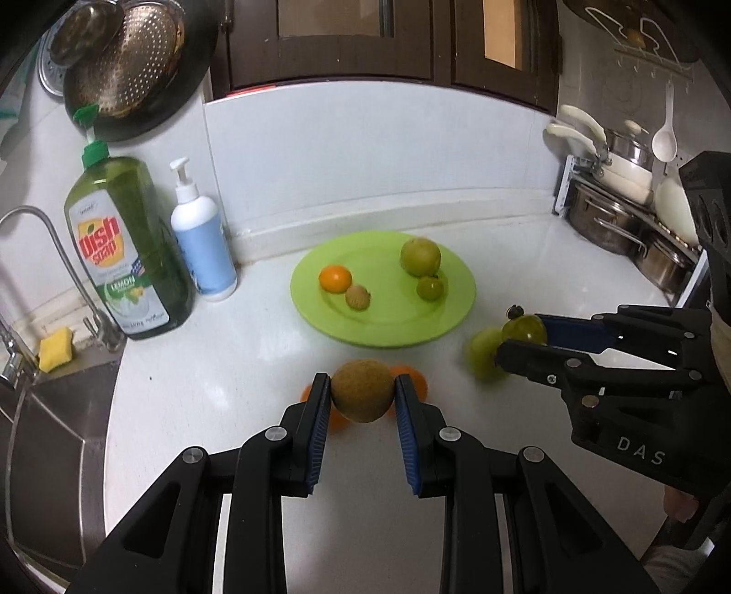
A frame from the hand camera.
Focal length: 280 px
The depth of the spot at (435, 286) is 30.3 cm.
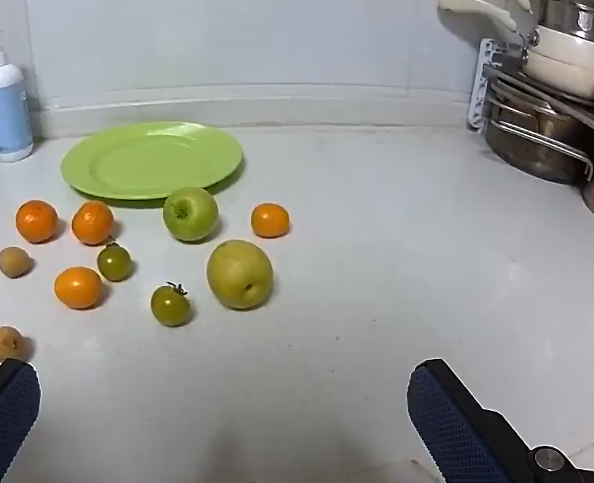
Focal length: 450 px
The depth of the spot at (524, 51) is 59.9 cm.
